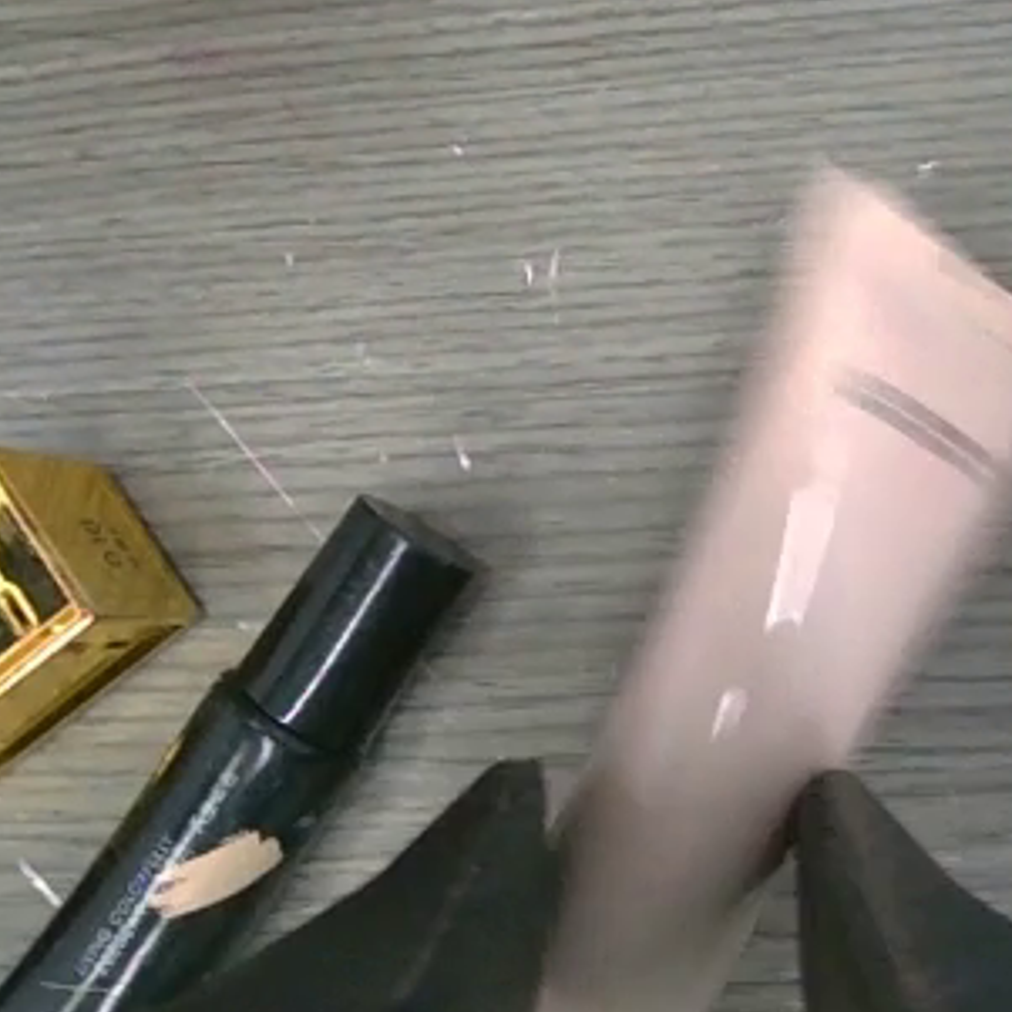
* **the black cap maximum length (cm):** 2.6
* **viewer distance to the black cap (cm):** 15.4
* **estimated width of the black cap (cm):** 1.5
* **the black cap near <321, 674> to the pink tube near <926, 388> straight line (cm):** 6.9
